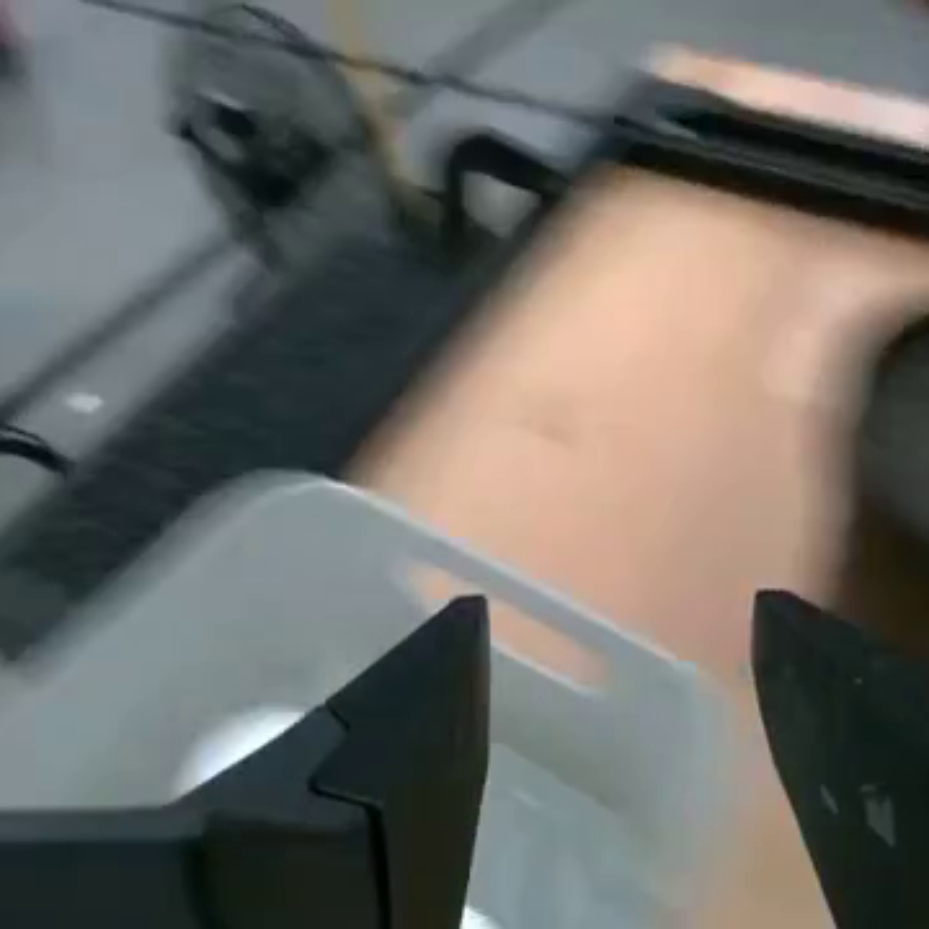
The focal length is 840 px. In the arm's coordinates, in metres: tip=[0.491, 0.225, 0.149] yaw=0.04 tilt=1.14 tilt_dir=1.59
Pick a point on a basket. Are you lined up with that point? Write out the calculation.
Basket: at (352, 581)
Going straight down, the gripper lands: below the picture
Offset right in the picture ≈ -0.056 m
Offset up in the picture ≈ 0.072 m
Picture right, in the arm's axes = (cos(yaw), sin(yaw)) = (cos(0.04), sin(0.04)) = (0.999, 0.040)
Picture up, in the arm's axes = (-sin(yaw), cos(yaw)) = (-0.040, 0.999)
Move = offset right × picture right + offset up × picture up = -0.056 × (0.999, 0.040) + 0.072 × (-0.040, 0.999) = (-0.059, 0.070) m
Target = tip + move = (0.491, 0.225) + (-0.059, 0.070) = (0.432, 0.295) m
Length of the move = √((-0.059)² + 0.070²) = 0.092 m
Lined up (within 0.02 m)? 0.092 ≥ 0.02, so no
